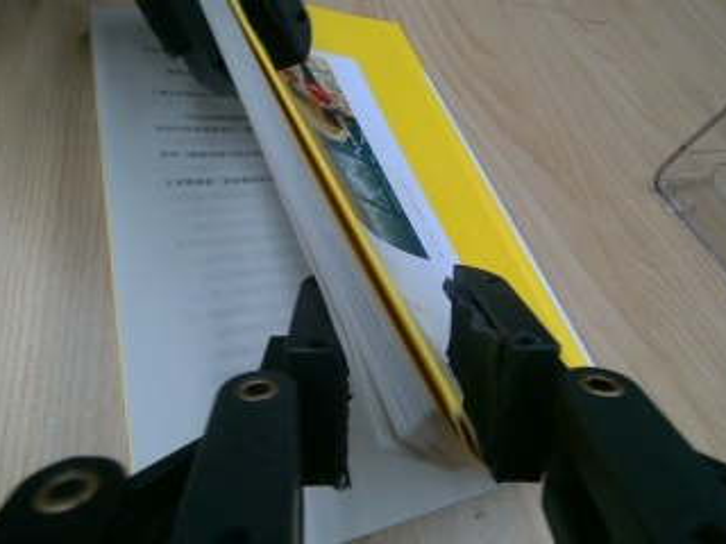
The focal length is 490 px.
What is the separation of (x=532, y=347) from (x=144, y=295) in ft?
0.41

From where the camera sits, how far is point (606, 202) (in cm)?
24.4

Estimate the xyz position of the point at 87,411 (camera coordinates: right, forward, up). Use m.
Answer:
(-0.075, 0.132, -0.038)

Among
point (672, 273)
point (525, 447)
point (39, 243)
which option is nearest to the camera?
point (525, 447)

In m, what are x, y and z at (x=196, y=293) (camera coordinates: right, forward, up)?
(-0.054, 0.160, -0.007)

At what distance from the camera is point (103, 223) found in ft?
0.54

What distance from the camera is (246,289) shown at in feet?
0.54

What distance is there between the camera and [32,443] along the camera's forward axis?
12.5cm

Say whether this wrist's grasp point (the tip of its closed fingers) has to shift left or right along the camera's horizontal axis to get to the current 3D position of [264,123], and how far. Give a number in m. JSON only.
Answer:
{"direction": "left", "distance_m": 0.035}

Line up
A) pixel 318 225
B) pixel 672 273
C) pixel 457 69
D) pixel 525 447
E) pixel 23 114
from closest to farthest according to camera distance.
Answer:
pixel 525 447
pixel 318 225
pixel 23 114
pixel 672 273
pixel 457 69

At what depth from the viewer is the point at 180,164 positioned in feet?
0.61

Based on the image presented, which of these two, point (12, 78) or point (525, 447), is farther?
point (12, 78)

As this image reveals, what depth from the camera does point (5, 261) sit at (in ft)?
0.49

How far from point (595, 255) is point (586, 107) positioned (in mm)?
115

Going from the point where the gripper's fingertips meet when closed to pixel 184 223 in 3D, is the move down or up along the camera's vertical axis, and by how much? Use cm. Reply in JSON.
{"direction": "up", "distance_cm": 2.4}

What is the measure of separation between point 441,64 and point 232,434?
259 millimetres

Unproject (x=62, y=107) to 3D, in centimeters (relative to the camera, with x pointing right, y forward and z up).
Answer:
(-11.5, 18.7, 6.3)

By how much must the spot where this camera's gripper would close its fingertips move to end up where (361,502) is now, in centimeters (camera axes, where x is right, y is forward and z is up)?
(-0.8, 2.6, -5.8)

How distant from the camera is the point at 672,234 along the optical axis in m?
0.24

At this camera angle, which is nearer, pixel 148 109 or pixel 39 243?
pixel 39 243

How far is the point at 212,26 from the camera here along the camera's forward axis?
13.9 centimetres

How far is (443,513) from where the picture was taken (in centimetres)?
14.3

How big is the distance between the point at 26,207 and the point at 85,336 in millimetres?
53

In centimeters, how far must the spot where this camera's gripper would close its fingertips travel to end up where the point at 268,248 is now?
7.8

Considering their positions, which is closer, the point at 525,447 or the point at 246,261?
the point at 525,447

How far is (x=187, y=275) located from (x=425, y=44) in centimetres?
20.0

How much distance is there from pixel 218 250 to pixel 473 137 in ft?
0.46
